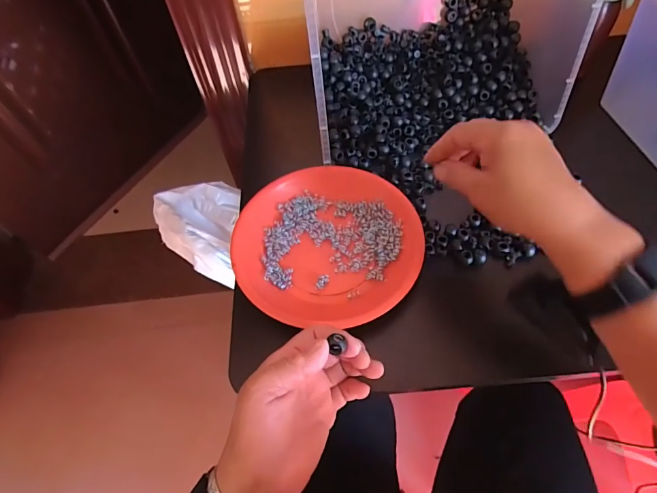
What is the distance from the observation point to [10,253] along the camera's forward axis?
122.1cm

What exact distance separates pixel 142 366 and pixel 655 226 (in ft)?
4.340

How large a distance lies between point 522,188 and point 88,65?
1361 millimetres

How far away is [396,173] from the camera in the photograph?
1.532 feet

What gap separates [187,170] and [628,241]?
1.547m

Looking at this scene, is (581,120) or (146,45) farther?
(146,45)

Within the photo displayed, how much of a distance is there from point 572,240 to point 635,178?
317mm

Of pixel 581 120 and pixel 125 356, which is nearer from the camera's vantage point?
pixel 581 120

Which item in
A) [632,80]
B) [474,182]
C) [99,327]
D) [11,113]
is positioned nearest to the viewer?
[474,182]

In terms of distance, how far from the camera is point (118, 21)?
1197 mm

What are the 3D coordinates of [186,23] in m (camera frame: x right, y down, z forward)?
(-0.193, -0.304, 0.534)

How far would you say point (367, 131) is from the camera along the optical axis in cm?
47.6

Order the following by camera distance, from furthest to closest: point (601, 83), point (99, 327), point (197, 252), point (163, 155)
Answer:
1. point (163, 155)
2. point (99, 327)
3. point (197, 252)
4. point (601, 83)

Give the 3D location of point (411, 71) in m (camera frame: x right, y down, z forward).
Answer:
(0.109, -0.230, 0.515)

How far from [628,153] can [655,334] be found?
0.342 meters

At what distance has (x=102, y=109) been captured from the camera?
128.5 cm

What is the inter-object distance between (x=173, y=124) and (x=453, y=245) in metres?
1.388

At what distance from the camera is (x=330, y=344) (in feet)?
0.925

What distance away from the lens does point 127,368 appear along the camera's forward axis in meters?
1.234

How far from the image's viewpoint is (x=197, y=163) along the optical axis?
5.174 feet

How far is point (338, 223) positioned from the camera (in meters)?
0.438

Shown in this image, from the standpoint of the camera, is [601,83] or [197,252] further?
[197,252]

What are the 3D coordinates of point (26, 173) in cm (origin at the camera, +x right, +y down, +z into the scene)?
(-91.3, -22.1, 118.1)
